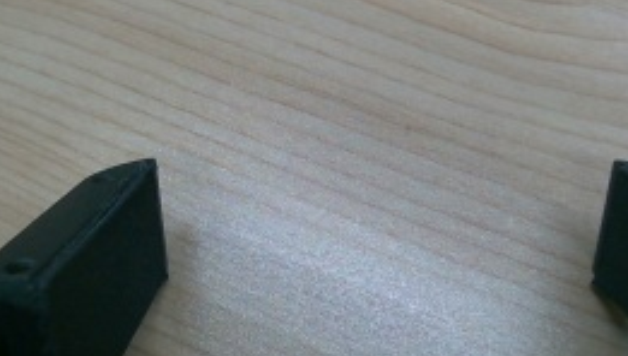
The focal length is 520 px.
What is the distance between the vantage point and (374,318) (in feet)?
0.330

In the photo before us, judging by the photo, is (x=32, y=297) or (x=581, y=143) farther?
(x=581, y=143)

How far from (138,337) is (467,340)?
0.202 feet

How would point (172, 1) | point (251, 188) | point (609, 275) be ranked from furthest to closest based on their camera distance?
point (172, 1)
point (251, 188)
point (609, 275)

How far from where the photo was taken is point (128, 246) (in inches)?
2.98

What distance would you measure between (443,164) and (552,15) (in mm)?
52

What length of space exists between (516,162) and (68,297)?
0.090 metres

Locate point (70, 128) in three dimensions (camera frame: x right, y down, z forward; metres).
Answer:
(-0.055, -0.011, 0.121)

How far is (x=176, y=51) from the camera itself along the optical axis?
12.9 centimetres

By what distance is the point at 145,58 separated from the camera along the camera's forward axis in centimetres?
12.8

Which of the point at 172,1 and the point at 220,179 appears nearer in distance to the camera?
the point at 220,179

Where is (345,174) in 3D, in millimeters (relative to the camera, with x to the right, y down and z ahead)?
(7, -1, 113)

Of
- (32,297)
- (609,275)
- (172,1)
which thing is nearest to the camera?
(32,297)

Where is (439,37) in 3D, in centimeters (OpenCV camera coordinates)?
(3.1, -3.5, 12.7)

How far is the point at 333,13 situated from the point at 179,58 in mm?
40

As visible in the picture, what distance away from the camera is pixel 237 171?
0.375ft

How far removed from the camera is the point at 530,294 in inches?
3.97

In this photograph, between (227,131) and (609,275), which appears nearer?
(609,275)

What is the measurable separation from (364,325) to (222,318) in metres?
0.027

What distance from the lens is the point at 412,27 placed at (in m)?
0.129

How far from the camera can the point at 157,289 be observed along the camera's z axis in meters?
0.100

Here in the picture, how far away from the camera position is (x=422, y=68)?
4.85 inches

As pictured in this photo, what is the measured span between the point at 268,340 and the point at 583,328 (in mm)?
59
